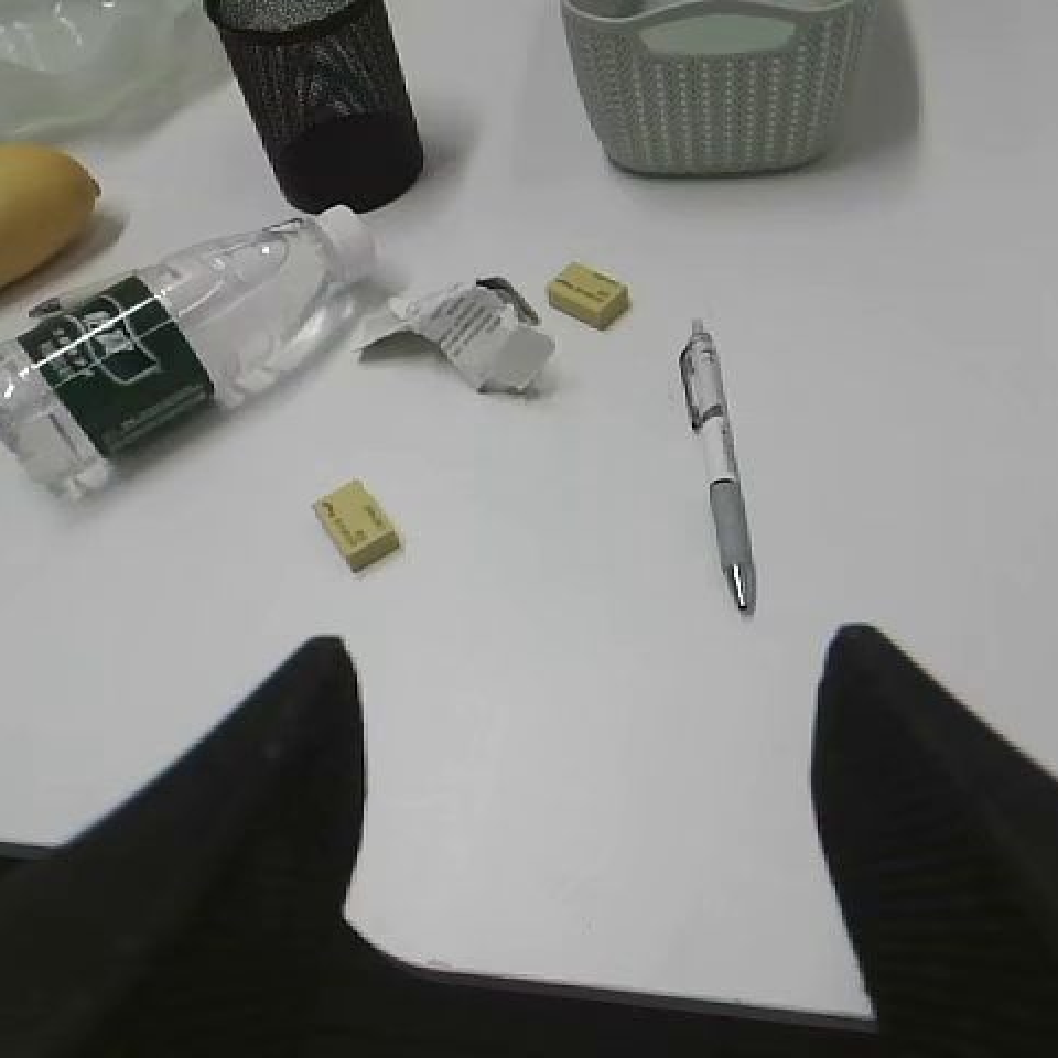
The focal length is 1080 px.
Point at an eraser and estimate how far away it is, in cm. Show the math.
Position in the image: (360, 525)
Endpoints: (336, 490), (381, 561)
Apparent size = √((381 - 336)² + (561 - 490)²) = 84 px
Actual size ≈ 3.4 cm
Depth = focal length · actual size / apparent size = 1080 · 3.4 / 84 = 43.7 cm
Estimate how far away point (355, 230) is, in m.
0.485
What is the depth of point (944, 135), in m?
0.540
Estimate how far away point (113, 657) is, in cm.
40.7
